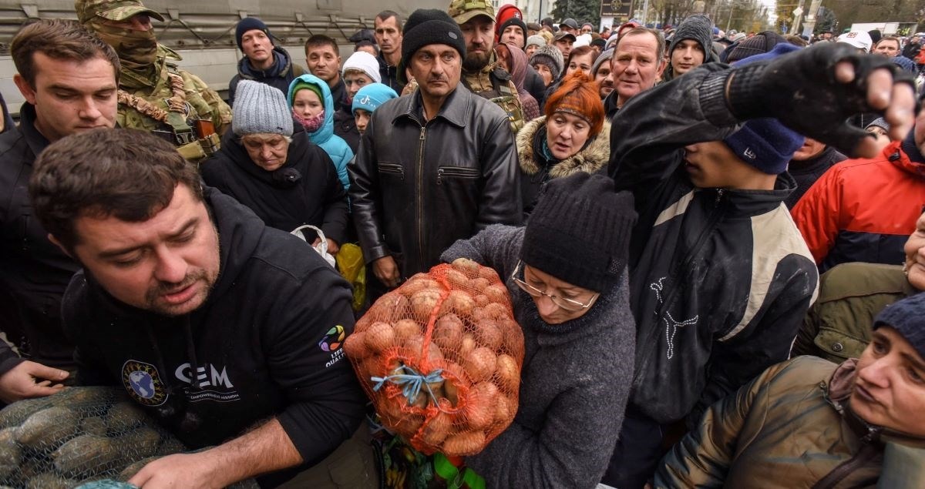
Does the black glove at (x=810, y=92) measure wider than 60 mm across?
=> yes
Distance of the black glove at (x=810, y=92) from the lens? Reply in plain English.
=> From where the picture was taken, the black glove at (x=810, y=92) is about 626 mm away.
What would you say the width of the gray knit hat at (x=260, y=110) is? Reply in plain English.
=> In reality, the gray knit hat at (x=260, y=110) is 210 mm wide.
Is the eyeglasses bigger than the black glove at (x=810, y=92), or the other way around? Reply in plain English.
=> The larger object between the eyeglasses and the black glove at (x=810, y=92) turns out to be the black glove.
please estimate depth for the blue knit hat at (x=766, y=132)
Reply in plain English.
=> The depth of the blue knit hat at (x=766, y=132) is 922 mm.
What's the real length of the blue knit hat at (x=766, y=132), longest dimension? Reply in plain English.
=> Tip to tip, the blue knit hat at (x=766, y=132) measures about 225 mm.
